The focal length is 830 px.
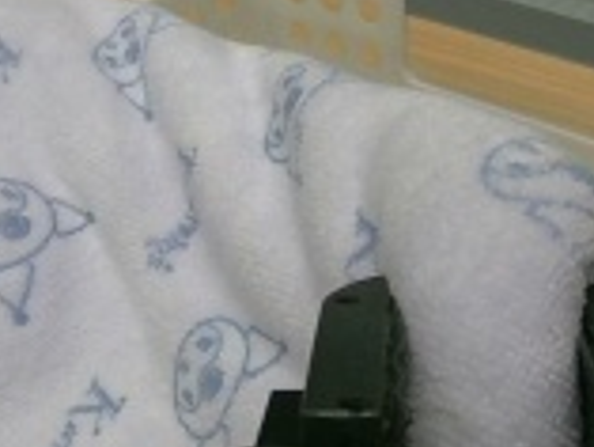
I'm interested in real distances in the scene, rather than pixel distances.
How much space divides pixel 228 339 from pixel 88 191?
54 millimetres

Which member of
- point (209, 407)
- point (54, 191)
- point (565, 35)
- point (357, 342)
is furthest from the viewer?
point (565, 35)

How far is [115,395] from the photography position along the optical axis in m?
0.150

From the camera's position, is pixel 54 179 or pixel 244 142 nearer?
pixel 244 142

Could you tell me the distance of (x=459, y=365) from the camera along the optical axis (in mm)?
87

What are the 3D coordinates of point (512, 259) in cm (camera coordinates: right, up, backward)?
(2.4, -0.4, -9.0)

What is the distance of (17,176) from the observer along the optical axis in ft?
0.575

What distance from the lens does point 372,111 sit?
5.12 inches

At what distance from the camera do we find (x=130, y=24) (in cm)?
18.2

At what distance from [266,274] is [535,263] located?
5.2cm

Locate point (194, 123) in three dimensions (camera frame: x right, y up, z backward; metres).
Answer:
(-0.019, 0.019, -0.162)

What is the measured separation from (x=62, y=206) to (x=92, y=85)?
26 millimetres

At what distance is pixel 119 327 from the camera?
159 millimetres

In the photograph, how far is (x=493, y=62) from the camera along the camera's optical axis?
0.916 ft

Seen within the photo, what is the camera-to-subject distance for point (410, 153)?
0.110m

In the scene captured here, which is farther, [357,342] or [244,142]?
[244,142]

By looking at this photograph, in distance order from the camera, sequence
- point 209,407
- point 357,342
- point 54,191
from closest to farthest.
point 357,342
point 209,407
point 54,191

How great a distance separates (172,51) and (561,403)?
0.387 ft

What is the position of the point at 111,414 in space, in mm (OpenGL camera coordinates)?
(-32, -34, -148)

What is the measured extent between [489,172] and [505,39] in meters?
0.152

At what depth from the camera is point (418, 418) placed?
8.8 centimetres

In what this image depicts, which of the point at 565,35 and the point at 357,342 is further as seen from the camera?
the point at 565,35
